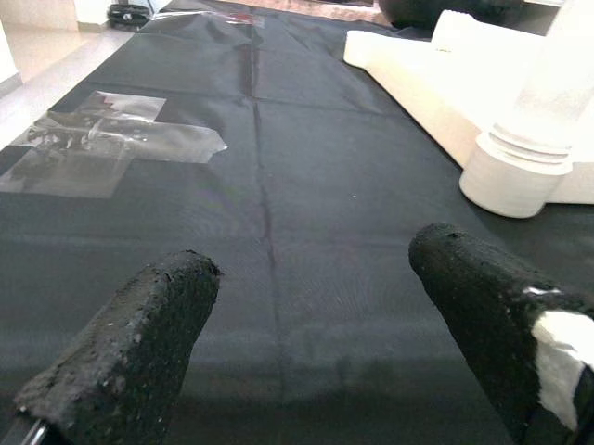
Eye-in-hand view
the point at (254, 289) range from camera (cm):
17
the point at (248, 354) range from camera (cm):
14
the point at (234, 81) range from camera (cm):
38
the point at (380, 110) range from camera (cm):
38
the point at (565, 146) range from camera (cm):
21
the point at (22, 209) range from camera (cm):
18
